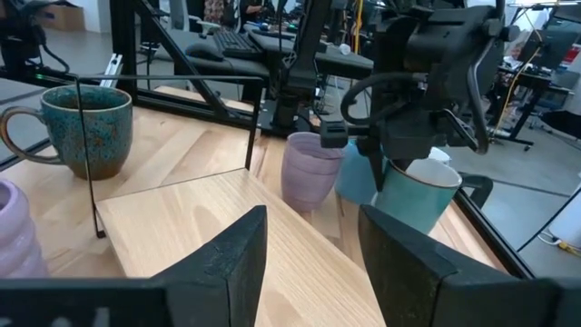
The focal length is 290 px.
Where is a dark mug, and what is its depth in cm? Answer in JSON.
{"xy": [59, 122], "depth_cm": 35.7}
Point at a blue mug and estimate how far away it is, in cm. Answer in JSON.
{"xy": [416, 194], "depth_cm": 36.1}
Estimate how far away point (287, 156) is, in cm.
42.2
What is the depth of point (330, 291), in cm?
28.5
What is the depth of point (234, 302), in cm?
6.1
